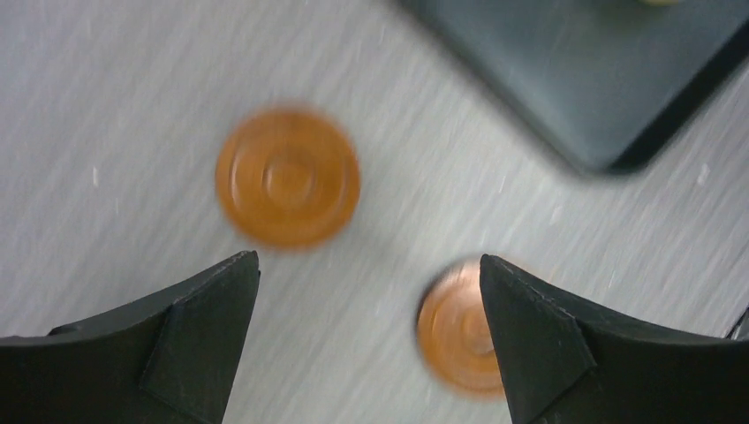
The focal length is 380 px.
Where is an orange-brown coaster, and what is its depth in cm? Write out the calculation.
Position in the image: (287, 167)
Edge pixels: (215, 178), (359, 178)
Size in the image = 359 − 215 = 144 px
True size ≈ 10.8 cm
Depth = focal length × true size ÷ size in the image = 380 × 10.8 ÷ 144 = 28.5 cm
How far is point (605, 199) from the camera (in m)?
0.307
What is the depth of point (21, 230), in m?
0.295
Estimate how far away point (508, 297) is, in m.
0.117
